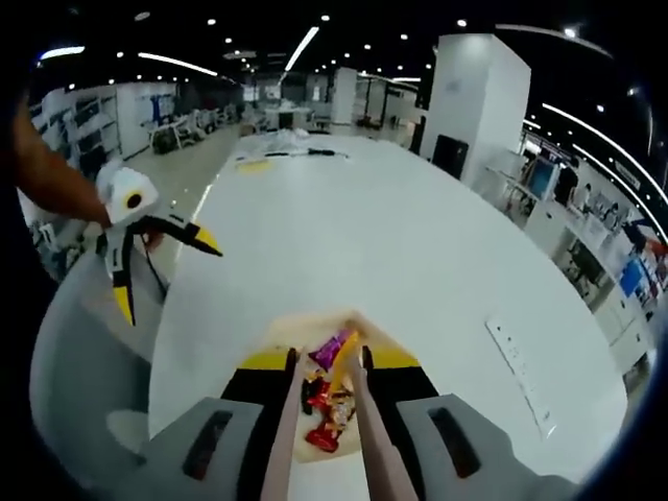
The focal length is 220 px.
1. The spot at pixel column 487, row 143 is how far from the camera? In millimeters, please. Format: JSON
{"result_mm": 1969}
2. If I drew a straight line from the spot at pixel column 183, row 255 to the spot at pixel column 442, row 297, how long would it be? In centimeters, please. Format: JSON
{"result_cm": 54.7}
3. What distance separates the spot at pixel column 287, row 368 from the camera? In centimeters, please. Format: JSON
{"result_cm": 8.3}
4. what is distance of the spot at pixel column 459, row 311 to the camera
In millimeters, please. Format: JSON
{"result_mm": 361}
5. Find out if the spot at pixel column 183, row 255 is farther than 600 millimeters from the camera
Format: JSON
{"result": false}
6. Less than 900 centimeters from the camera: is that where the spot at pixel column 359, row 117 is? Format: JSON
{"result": true}
